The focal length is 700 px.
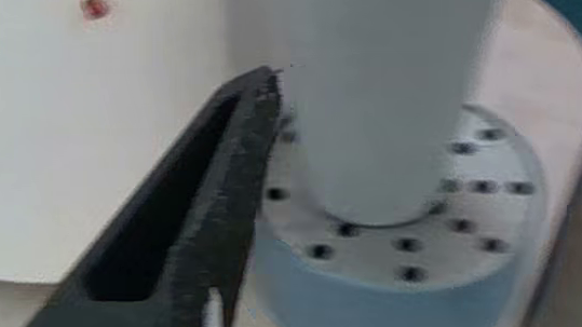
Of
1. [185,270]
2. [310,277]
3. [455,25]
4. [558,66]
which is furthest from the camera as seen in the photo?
[558,66]

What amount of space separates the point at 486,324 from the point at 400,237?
0.175ft

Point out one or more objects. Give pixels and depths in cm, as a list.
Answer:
- cup (396, 46): 21.1 cm

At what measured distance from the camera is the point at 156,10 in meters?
0.24

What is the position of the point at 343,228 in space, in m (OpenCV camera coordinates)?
(0.021, 0.025, 0.278)

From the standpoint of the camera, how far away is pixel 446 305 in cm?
25.8

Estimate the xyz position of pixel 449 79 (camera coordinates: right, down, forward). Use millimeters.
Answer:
(52, -28, 227)

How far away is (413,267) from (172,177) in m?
0.17

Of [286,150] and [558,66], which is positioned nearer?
[286,150]

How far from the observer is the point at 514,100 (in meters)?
0.42

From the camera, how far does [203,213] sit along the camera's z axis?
9.6 cm

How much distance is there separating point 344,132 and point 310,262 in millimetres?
52

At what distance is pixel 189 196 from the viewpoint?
10.6cm

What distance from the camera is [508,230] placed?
0.27 meters

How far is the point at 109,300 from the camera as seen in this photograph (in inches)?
3.53

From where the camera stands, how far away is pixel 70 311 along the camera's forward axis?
82mm

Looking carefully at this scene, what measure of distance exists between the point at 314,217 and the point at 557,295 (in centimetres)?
102.3

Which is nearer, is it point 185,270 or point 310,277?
point 185,270
